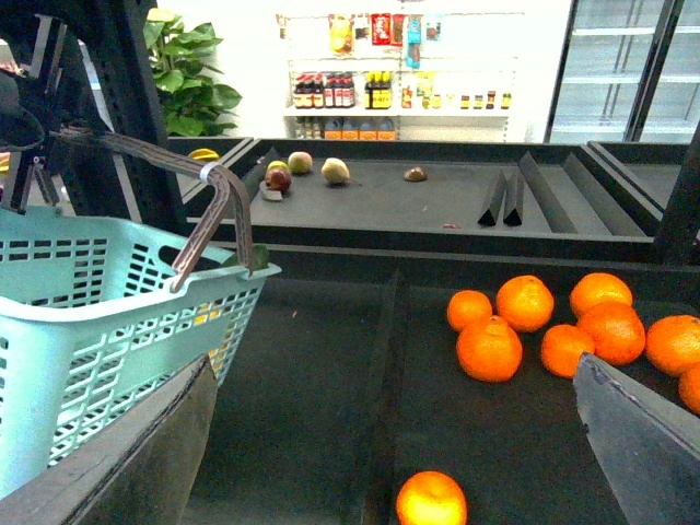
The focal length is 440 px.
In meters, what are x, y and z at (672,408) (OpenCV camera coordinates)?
(0.058, 0.025, 0.078)

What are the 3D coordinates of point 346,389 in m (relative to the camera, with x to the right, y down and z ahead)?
(-0.007, 0.188, 0.669)

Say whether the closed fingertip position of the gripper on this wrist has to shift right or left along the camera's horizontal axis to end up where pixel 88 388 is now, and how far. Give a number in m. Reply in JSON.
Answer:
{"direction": "left", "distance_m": 0.196}

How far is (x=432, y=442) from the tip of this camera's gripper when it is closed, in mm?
528

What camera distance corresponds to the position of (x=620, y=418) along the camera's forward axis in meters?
0.083

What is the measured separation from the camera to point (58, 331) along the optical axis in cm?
26.4

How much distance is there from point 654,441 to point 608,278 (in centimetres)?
76.7

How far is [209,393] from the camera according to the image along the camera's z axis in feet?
0.313

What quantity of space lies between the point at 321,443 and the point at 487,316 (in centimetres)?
32.9

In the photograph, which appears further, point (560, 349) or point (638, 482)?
point (560, 349)

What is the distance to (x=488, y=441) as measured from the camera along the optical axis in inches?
22.36

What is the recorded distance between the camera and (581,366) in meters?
0.097

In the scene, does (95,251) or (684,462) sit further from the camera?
(95,251)

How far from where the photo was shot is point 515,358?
63.3 centimetres

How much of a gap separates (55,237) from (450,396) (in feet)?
1.838

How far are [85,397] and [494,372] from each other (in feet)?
1.686

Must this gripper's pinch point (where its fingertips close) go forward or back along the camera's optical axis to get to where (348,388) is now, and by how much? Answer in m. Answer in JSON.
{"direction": "forward", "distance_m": 0.571}

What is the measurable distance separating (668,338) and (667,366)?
0.041 meters

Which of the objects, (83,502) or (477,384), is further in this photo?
(477,384)

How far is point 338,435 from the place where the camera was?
23.48 inches

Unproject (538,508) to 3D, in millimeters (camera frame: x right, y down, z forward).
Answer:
(210, 268, 481)

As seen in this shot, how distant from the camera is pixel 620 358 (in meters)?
0.632

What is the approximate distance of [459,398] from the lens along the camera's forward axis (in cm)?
63.2

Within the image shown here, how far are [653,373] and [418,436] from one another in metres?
0.370

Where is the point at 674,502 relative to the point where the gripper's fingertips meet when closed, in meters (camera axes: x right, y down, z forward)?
(0.046, 0.017, -0.028)
